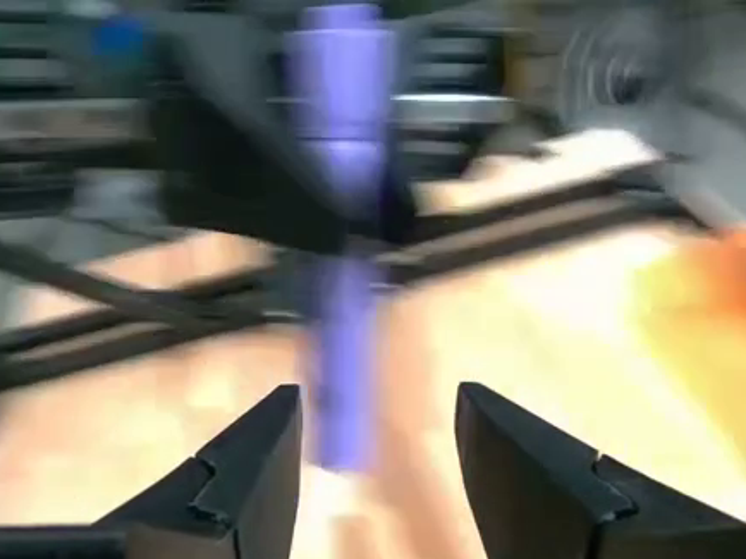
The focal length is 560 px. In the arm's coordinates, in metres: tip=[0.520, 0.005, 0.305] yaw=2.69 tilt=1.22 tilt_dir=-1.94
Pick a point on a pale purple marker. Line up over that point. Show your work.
Pale purple marker: pixel (342, 50)
Spot straight below the gripper: below the image
Offset right in the image ~ 0.004 m
Offset up in the image ~ 0.065 m
Image right, in the arm's axes = (cos(yaw), sin(yaw)) = (cos(2.69), sin(2.69)) = (-0.900, 0.436)
Image up, in the arm's axes = (-sin(yaw), cos(yaw)) = (-0.436, -0.900)
Move = offset right * image right + offset up * image up = 0.004 * (-0.900, 0.436) + 0.065 * (-0.436, -0.900) = (-0.032, -0.057) m
New position = tip + move = (0.520, 0.005) + (-0.032, -0.057) = (0.488, -0.052) m
Length of the move = sqrt((-0.032)**2 + (-0.057)**2) = 0.065 m
Lined up to begin with (within 0.02 m)? 0.065 >= 0.02, so no
